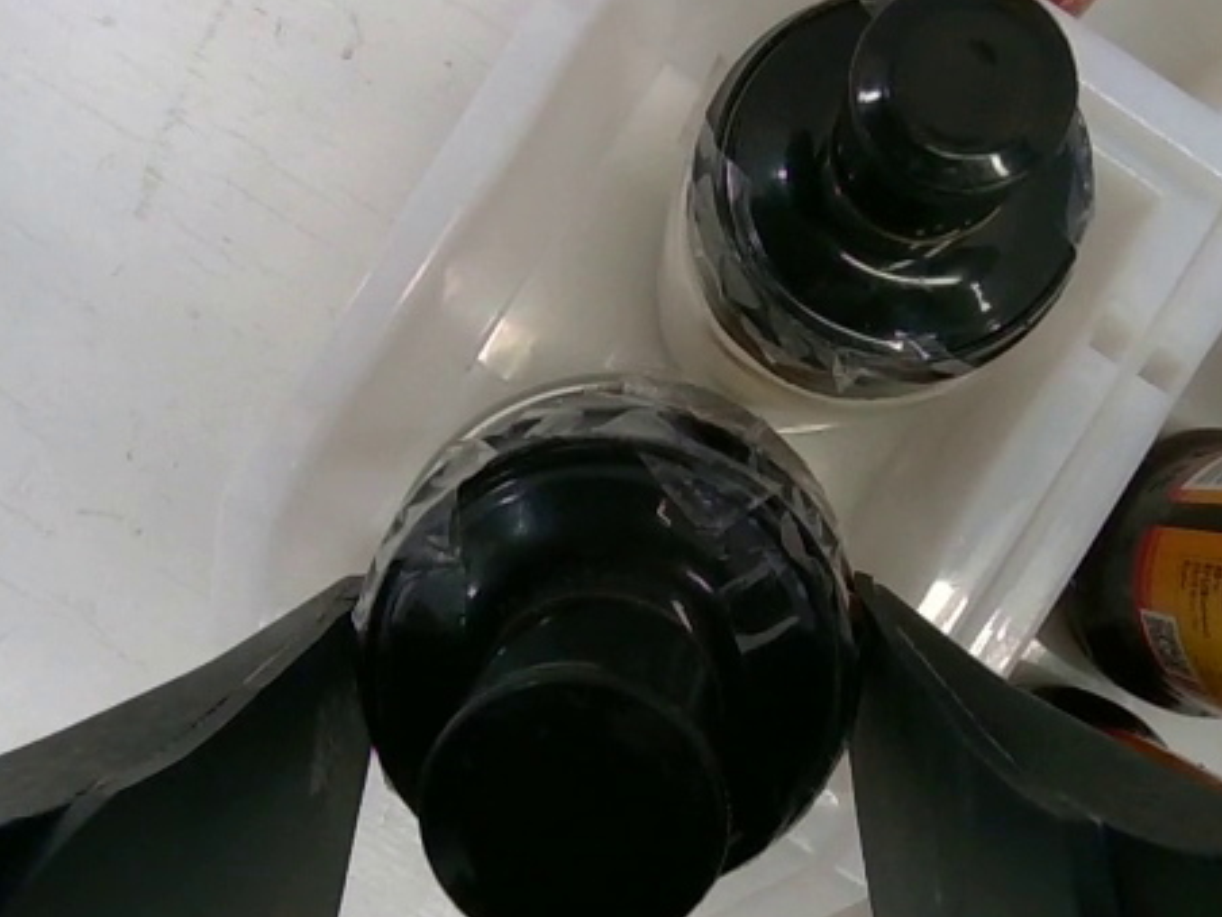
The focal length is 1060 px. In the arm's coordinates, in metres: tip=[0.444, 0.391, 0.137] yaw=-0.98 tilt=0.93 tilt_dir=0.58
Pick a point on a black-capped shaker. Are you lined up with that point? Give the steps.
Black-capped shaker: pixel (606, 553)
Going straight down, the gripper lands at: (615, 604)
Gap right in the picture ≈ 0.000 m
Gap up in the picture ≈ 0.009 m
Picture right, in the arm's axes = (cos(yaw), sin(yaw)) = (cos(-0.98), sin(-0.98)) = (0.557, -0.830)
Picture up, in the arm's axes = (-sin(yaw), cos(yaw)) = (0.830, 0.557)
Move = gap right · picture right + gap up · picture up = 0.000 · (0.557, -0.830) + 0.009 · (0.830, 0.557) = (0.007, 0.005) m
Target = tip + move = (0.444, 0.391) + (0.007, 0.005) = (0.451, 0.396) m
Distance to move = √(0.007² + 0.005²) = 0.009 m
Lined up (within 0.02 m)? 0.009 < 0.02, so yes
